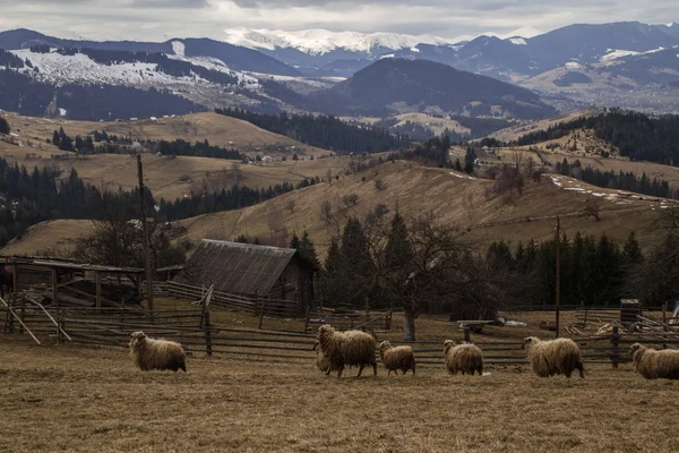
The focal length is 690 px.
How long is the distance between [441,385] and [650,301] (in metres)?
50.8

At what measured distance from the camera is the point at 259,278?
48.4 m

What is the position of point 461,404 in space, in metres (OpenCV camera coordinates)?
(2.94, 4.31, 16.56)

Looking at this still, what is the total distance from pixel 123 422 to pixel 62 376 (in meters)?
6.35

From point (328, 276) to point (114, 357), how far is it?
35743mm

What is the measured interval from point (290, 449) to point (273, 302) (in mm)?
34939

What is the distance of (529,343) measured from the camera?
22.4 metres

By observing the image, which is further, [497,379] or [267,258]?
[267,258]

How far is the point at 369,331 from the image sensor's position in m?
39.5

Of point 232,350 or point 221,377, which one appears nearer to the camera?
point 221,377

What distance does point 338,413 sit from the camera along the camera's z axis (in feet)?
51.5

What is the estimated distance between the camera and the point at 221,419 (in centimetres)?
1498

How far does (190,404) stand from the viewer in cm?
1630

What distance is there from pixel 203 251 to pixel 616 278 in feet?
143

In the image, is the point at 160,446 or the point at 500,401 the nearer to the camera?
the point at 160,446

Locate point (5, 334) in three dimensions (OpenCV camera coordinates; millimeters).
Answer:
(-14286, 4617, 29266)

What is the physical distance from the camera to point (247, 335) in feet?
108

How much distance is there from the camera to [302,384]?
19422 millimetres

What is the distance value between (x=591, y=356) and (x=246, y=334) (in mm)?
15855

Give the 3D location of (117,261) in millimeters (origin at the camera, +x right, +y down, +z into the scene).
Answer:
(-16829, 2612, 51844)

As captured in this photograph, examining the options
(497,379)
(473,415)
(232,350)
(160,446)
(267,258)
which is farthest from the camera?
(267,258)

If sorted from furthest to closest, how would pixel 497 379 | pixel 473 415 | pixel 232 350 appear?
pixel 232 350, pixel 497 379, pixel 473 415

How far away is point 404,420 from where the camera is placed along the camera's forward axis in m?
15.0
